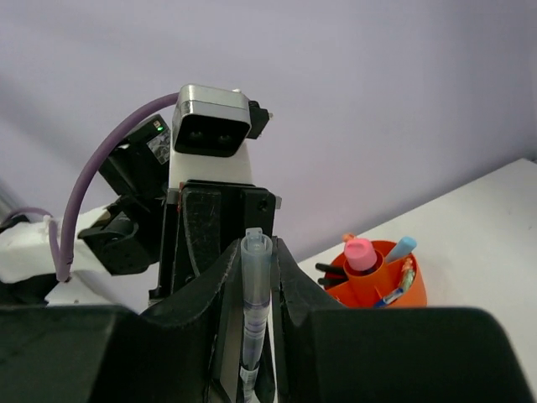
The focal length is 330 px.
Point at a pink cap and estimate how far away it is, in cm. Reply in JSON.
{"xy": [361, 255], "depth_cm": 47.4}
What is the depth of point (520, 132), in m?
0.701
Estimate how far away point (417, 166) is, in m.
0.715
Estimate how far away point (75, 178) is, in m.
0.652
